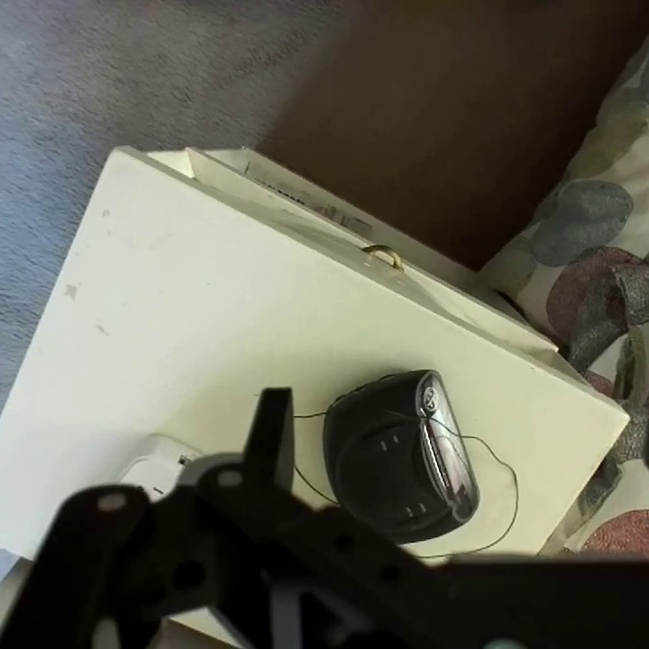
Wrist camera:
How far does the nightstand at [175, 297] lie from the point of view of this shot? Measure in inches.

20.2

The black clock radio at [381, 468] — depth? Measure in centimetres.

49.7

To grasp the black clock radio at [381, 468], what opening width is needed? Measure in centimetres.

10.9

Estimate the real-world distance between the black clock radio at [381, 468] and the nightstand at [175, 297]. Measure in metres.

0.206

